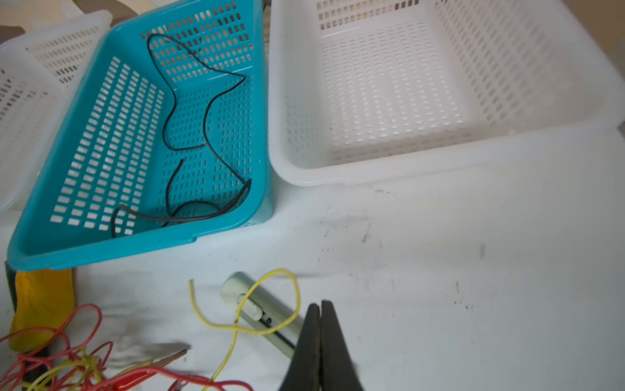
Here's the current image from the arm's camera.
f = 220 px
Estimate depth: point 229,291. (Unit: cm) roughly 24.5 centimetres
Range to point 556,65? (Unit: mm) roughly 184 millimetres
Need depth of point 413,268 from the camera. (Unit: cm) roughly 22.9 centimetres
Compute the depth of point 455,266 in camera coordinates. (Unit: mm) roughly 222 millimetres
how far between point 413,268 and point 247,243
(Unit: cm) roughly 19.5 centimetres
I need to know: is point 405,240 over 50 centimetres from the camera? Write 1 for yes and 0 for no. 0
